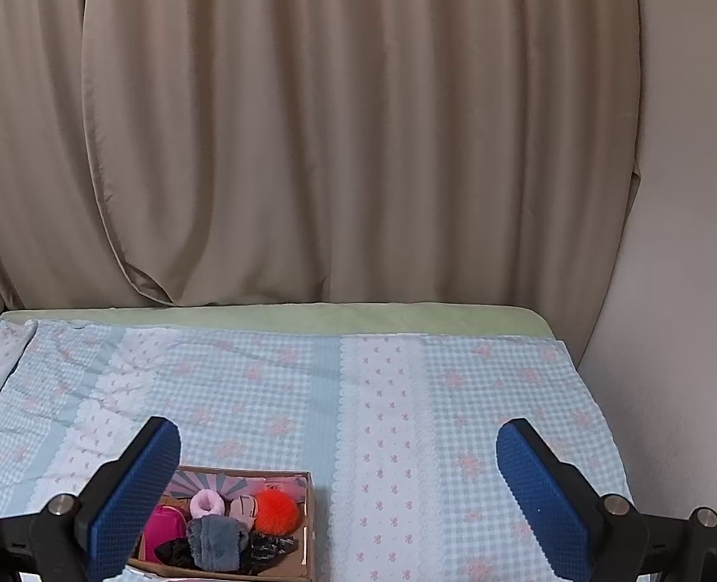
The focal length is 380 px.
(1) please estimate depth for the orange pompom at pixel 276,510
Measure in inches.
Solution: 19.2
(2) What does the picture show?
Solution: A robot gripper's two blue-padded fingers over a bed with a light blue and white patterned sheet, with a small box of soft colourful items at the bottom and a brown curtain behind.
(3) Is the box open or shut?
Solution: Open
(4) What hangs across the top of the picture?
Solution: A brown curtain
(5) Which is the more distant of the pale pink scrunchie at pixel 208,503 and the light blue checked sheet at pixel 428,449?
Solution: light blue checked sheet
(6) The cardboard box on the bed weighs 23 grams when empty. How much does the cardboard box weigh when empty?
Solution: 23 grams
(7) Range to the magenta pouch at pixel 165,530, in inches?
Solution: 16.7
